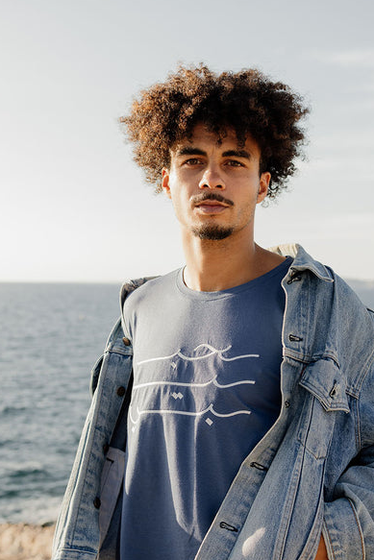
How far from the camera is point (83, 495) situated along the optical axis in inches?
122

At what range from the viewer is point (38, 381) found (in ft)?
114

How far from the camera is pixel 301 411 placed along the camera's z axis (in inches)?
101

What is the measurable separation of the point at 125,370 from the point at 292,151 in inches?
56.6

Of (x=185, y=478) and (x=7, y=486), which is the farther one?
(x=7, y=486)

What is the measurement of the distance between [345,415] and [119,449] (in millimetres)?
1206

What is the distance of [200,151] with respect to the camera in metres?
3.10

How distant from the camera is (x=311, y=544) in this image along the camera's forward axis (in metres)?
2.33

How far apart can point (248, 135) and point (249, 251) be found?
21.2 inches

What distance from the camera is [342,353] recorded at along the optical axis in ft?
8.60

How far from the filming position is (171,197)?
3.21 meters

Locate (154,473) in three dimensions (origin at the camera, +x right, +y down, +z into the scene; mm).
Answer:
(-141, 835, 2862)

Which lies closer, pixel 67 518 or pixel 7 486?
pixel 67 518

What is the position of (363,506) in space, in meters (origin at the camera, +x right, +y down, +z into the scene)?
(0.63, 0.81, 2.37)

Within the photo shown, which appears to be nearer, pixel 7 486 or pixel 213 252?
pixel 213 252

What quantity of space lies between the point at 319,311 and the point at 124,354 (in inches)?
43.7

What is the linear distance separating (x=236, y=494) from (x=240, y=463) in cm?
12

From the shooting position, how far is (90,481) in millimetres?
3149

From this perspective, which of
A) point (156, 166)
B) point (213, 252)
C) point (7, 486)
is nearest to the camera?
point (213, 252)

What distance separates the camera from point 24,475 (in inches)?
700

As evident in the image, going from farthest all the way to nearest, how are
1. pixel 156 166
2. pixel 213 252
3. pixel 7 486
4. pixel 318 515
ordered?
1. pixel 7 486
2. pixel 156 166
3. pixel 213 252
4. pixel 318 515

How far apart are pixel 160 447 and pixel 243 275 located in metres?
0.85

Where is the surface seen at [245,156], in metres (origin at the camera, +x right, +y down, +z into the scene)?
(0.27, -0.57, 3.10)
